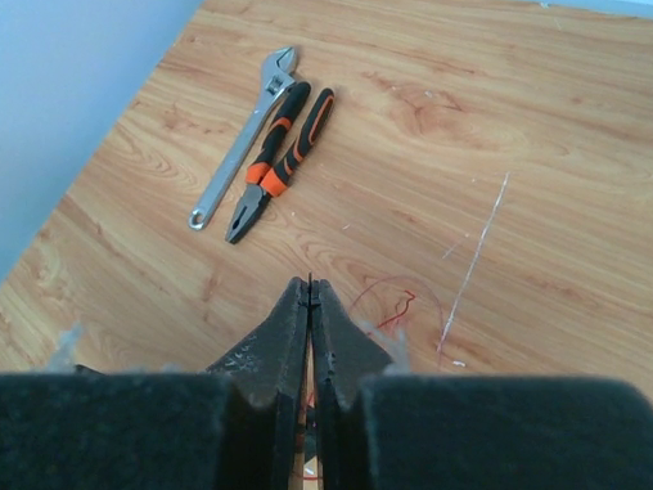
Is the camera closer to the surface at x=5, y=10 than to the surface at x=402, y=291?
no

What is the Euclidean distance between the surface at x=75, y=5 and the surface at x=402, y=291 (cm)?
about 57.6 centimeters

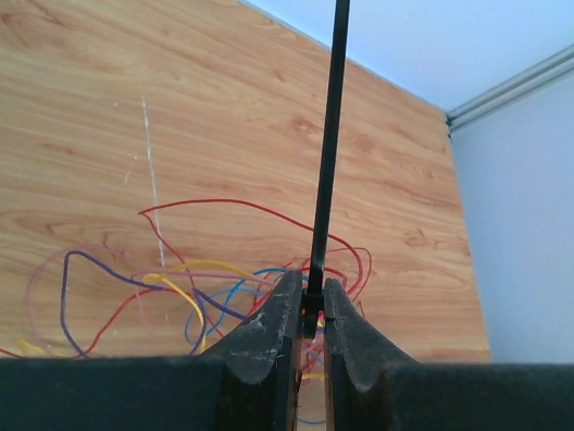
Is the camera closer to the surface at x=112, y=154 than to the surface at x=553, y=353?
yes

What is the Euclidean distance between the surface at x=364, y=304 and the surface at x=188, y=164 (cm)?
about 26.7 centimeters

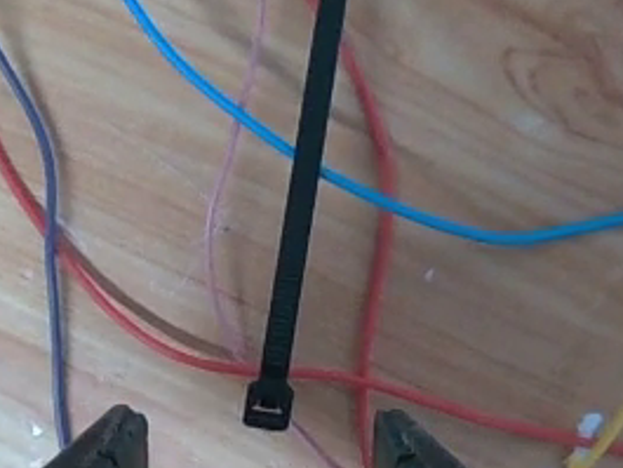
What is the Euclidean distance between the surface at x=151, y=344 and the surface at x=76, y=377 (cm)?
about 1.8 centimeters

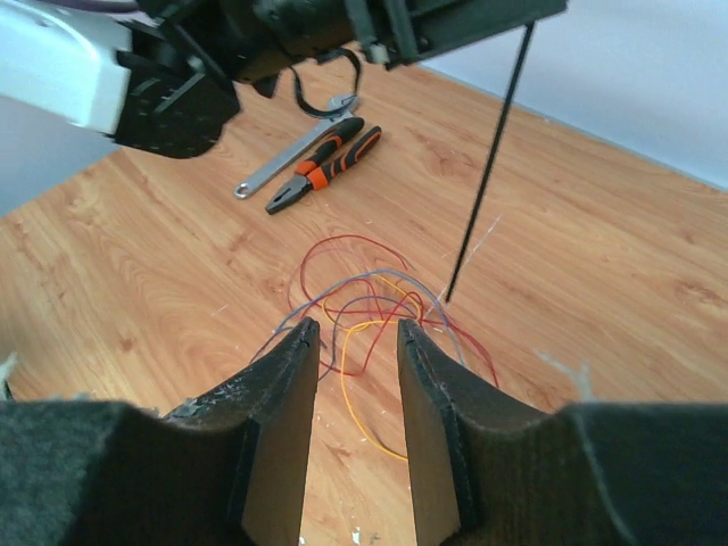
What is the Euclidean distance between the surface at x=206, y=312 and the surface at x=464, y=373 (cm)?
about 43.8 centimeters

